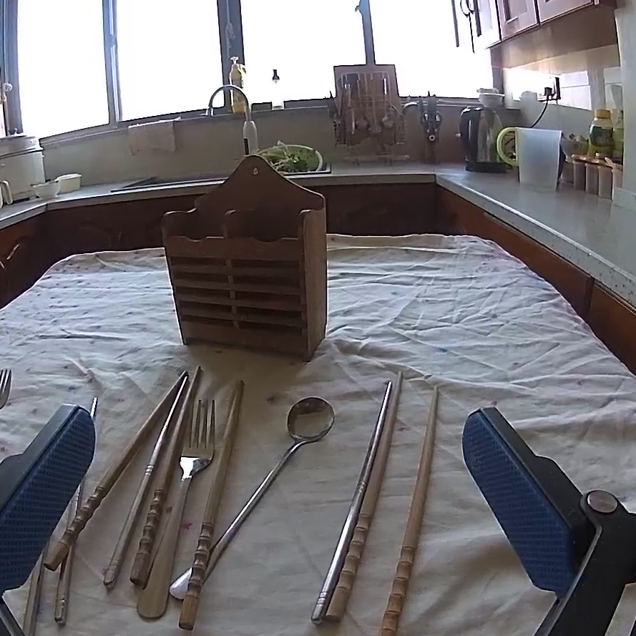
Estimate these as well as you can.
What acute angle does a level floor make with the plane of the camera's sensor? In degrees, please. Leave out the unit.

65

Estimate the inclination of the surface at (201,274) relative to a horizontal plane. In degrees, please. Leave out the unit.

89

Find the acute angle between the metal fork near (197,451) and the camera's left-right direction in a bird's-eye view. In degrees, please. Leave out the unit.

87

